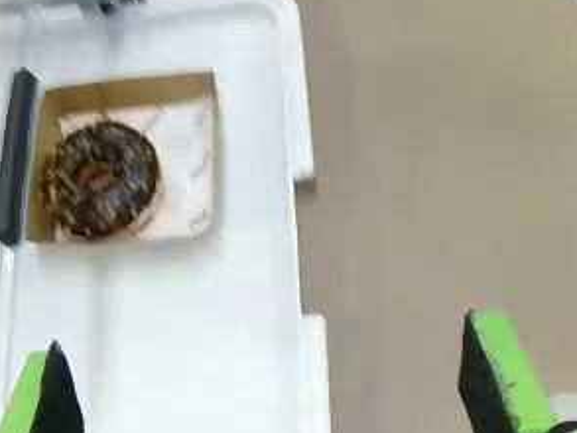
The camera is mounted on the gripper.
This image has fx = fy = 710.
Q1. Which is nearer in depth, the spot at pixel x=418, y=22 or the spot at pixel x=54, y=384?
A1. The spot at pixel x=54, y=384.

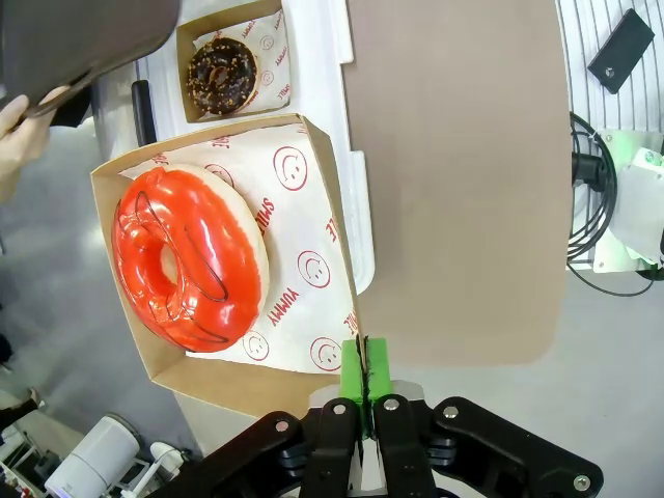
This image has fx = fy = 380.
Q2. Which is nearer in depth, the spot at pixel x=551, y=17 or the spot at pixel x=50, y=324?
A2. The spot at pixel x=551, y=17.

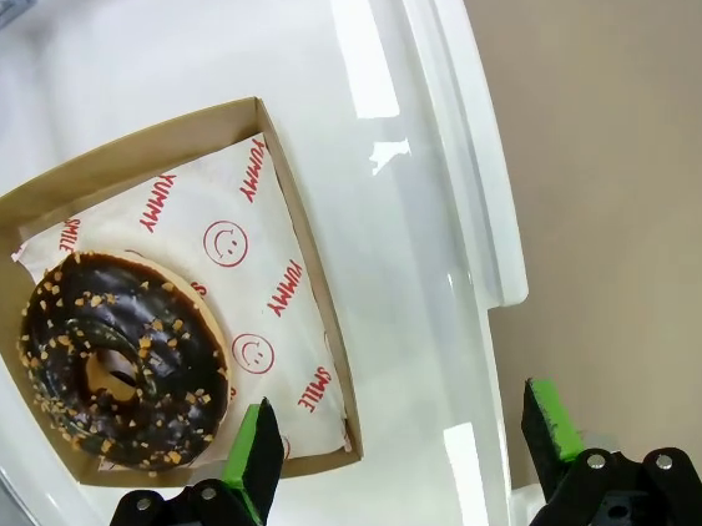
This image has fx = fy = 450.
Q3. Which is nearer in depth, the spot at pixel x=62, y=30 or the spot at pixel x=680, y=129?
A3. The spot at pixel x=62, y=30.

